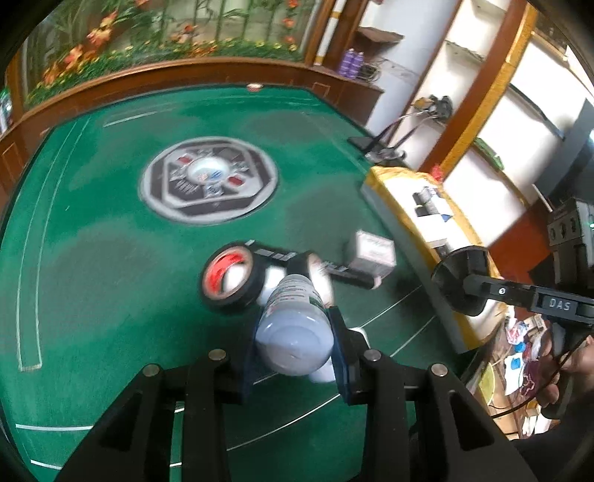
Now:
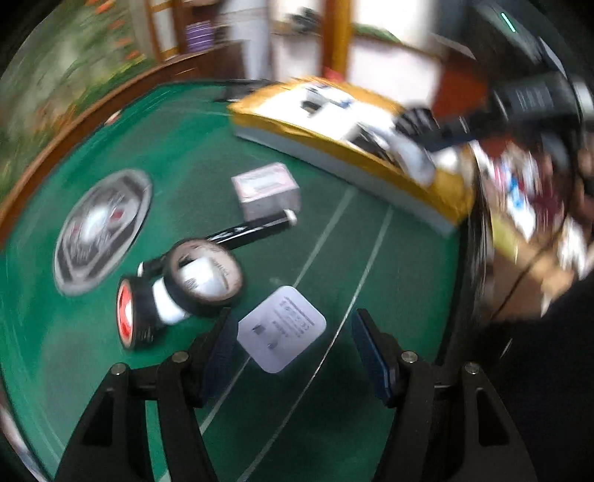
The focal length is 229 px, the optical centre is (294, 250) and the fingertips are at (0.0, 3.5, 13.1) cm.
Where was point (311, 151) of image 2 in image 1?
[410, 244]
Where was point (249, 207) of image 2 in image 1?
[357, 260]
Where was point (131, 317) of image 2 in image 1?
[240, 281]
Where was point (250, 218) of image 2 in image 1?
[352, 266]
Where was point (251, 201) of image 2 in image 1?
[362, 257]
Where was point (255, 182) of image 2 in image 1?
[372, 246]
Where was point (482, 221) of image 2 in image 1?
[482, 361]
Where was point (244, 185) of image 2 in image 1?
[363, 243]
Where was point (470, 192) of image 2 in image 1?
[488, 334]
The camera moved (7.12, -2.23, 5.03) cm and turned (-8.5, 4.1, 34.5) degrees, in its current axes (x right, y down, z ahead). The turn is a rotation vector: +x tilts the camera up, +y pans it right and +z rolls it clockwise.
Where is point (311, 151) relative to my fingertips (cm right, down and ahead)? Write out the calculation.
In image 1: (410, 244)
Lens distortion: too large to triangulate
Depth ≈ 22.0 cm
Right of the camera ≈ 1.7 cm
Down from the camera ≈ -10.3 cm
Offset = (right, down, depth) − fingertips = (1.7, -10.3, 22.0) − (0.0, 3.5, 13.1) = (1.7, -13.8, 8.9) cm
Would the fingertips close on that exact spot? no
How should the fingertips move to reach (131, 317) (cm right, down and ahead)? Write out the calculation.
In image 1: (240, 281)
Lens distortion: too large to triangulate
Depth ≈ 12.1 cm
Right of the camera ≈ -11.0 cm
Down from the camera ≈ 4.5 cm
Offset = (right, down, depth) − fingertips = (-11.0, 4.5, 12.1) − (0.0, 3.5, 13.1) = (-11.0, 1.0, -1.0) cm
Would the fingertips close on that exact spot? no
